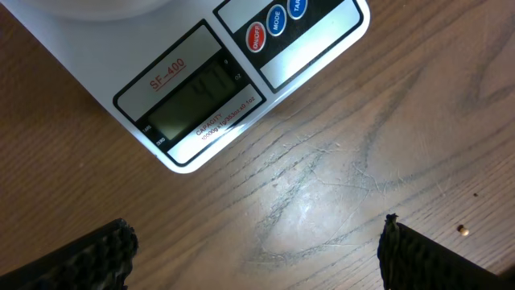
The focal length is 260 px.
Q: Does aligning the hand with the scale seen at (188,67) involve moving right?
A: No.
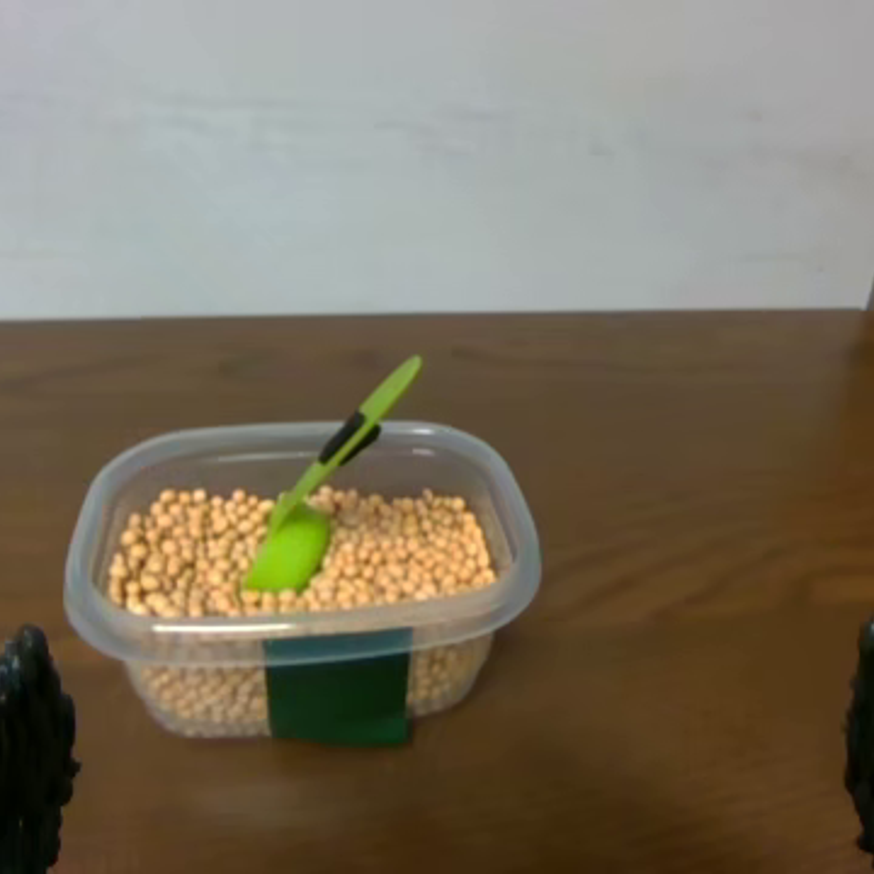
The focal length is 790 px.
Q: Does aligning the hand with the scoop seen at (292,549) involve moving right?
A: No.
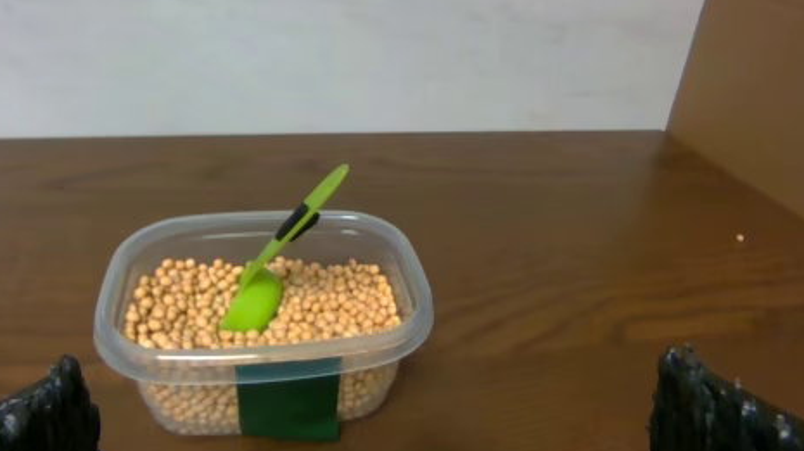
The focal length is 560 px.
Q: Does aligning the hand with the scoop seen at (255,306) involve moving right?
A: No.
